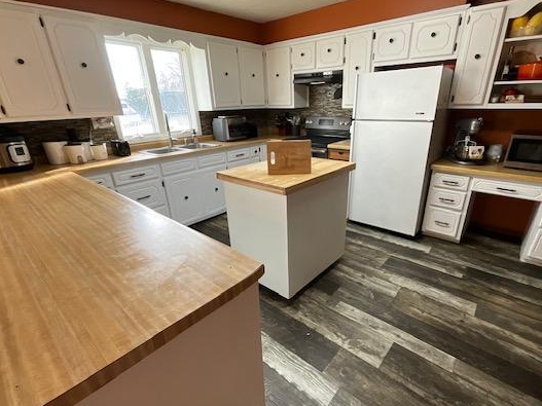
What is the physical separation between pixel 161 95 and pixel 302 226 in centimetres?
266

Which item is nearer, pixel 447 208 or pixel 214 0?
pixel 447 208

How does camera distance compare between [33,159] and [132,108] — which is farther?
[132,108]

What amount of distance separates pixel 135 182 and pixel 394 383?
268 cm

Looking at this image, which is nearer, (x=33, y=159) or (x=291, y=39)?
(x=33, y=159)

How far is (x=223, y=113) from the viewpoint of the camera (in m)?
4.09

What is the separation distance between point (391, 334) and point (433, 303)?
48cm

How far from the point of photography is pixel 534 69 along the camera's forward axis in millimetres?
2072

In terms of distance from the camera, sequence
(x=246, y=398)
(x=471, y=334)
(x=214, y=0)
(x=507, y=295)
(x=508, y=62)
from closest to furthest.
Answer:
(x=246, y=398) → (x=471, y=334) → (x=507, y=295) → (x=508, y=62) → (x=214, y=0)

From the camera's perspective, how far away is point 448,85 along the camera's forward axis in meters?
2.45

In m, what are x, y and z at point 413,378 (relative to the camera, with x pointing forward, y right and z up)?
(1.37, 0.77, -0.95)

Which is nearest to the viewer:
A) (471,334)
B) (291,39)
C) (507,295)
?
(471,334)

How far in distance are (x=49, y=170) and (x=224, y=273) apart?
241 centimetres

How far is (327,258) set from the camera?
7.25 ft

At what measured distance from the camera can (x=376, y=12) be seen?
2.88m

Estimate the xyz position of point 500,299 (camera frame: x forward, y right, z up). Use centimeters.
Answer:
(185, 169, -71)

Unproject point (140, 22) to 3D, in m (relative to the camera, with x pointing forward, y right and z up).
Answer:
(2.91, -1.33, 1.85)

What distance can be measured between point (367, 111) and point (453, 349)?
6.98 ft

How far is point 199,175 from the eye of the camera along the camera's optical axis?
321 cm

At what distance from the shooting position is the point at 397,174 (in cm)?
262

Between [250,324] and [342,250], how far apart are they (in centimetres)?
167

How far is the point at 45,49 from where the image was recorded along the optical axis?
2.36 m

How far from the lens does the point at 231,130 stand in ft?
12.2
